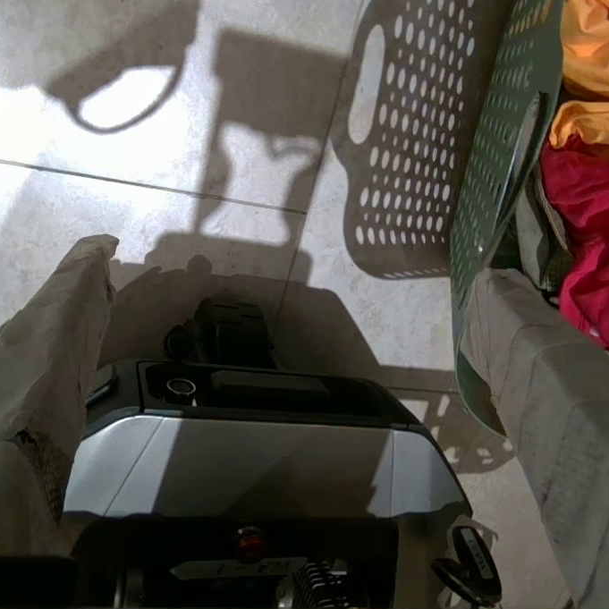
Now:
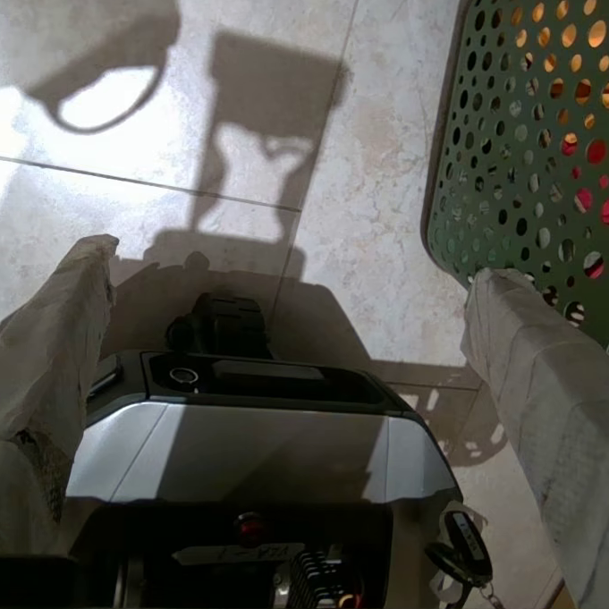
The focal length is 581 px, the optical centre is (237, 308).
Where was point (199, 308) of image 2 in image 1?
[201, 315]
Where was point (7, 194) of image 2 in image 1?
[4, 197]
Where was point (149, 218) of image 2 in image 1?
[150, 221]
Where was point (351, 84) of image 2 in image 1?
[358, 82]
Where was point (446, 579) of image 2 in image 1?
[454, 597]
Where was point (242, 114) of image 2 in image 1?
[246, 113]
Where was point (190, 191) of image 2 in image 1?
[192, 194]
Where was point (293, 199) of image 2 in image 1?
[299, 201]
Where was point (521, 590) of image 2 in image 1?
[534, 599]
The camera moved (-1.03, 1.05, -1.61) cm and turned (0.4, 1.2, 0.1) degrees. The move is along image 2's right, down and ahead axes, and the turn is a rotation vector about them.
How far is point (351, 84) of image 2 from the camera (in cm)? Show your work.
In image 1: (358, 82)
Lens distortion: small
With the camera's turn undone = (358, 82) rotated by (-0.4, -1.2, -0.1) degrees = (345, 87)
Shift in x = 345 - 351 = -6 px, too small to triangulate
Depth by eye ≈ 65.1 cm
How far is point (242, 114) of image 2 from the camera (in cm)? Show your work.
In image 1: (246, 113)
Lens distortion: small
With the camera's turn undone = (246, 113) rotated by (-0.4, -1.2, -0.1) degrees = (233, 118)
Shift in x = 233 - 242 = -9 px, too small to triangulate
Depth by eye ≈ 63.7 cm
